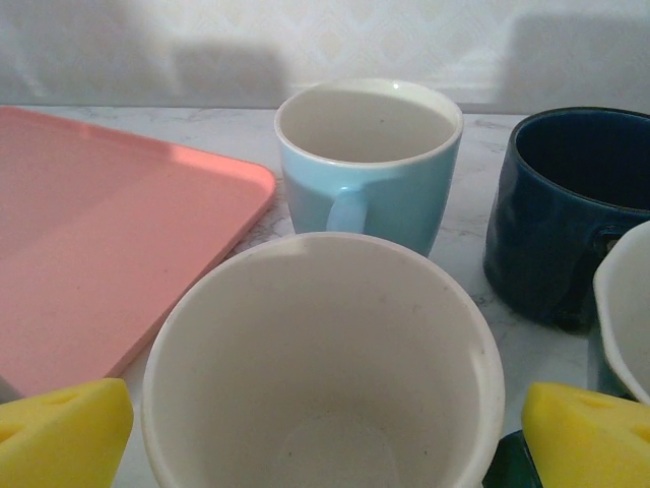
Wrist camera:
From the lens, the spot at (489,374) is about 3.6 inches away.
Along the camera's viewing axis, the spot at (280,41) is 16.1 inches out.
Of the spot at (591,416) and the spot at (70,19), the camera is closer to the spot at (591,416).
The spot at (37,144) is at a depth of 15.1 inches.
